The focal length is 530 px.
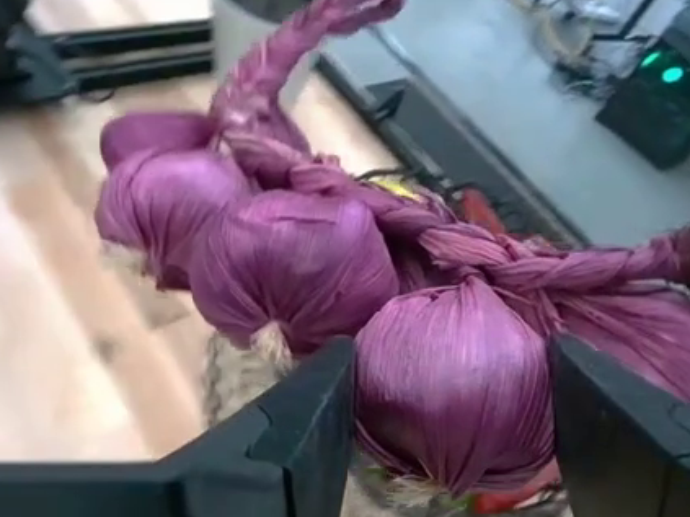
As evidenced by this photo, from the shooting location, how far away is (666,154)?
2821mm

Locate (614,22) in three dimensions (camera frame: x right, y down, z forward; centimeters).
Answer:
(180.8, -158.9, 340.8)

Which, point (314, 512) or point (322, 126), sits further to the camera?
point (322, 126)

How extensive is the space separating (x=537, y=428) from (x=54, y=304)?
452mm

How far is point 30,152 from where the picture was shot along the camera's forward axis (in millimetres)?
541

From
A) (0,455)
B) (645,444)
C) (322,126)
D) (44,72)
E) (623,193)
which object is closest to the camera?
(645,444)

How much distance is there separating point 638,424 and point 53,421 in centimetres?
43.0

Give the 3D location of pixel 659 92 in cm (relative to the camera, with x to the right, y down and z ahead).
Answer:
(171.2, -90.6, 273.2)

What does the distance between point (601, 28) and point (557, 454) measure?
13.212ft

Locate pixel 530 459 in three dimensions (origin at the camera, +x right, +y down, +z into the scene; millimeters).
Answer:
(36, 38, 97)

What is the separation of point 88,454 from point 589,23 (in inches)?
153.75

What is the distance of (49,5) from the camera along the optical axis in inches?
26.37

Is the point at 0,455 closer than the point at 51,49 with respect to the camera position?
Yes

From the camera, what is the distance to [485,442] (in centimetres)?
9.1

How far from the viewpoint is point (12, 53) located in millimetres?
546

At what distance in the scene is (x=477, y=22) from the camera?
3.283m

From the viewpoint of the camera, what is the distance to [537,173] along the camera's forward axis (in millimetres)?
2501

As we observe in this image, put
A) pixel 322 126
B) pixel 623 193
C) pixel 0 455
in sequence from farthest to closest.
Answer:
pixel 623 193
pixel 322 126
pixel 0 455

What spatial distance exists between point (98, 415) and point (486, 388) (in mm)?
395

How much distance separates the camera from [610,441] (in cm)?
7.0

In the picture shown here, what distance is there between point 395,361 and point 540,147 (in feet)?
9.219

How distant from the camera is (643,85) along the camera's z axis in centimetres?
278.4

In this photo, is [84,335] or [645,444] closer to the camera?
[645,444]
